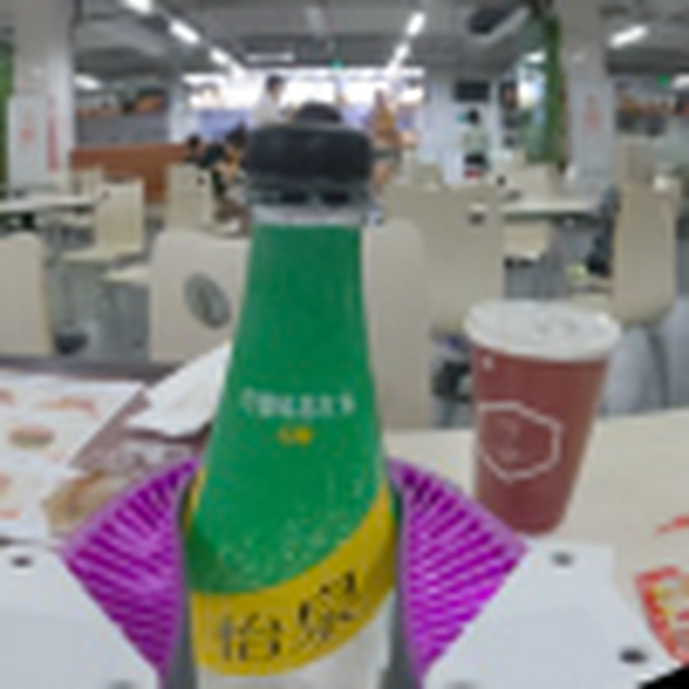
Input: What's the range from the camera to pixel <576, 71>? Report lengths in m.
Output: About 5.419 m.
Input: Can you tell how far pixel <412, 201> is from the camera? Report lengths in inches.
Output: About 65.7 in.
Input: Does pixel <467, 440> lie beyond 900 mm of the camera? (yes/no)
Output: No.
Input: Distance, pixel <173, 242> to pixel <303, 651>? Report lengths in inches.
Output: About 25.4 in.
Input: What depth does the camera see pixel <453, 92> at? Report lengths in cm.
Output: About 673.6 cm.
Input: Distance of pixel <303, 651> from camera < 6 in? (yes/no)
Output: Yes.
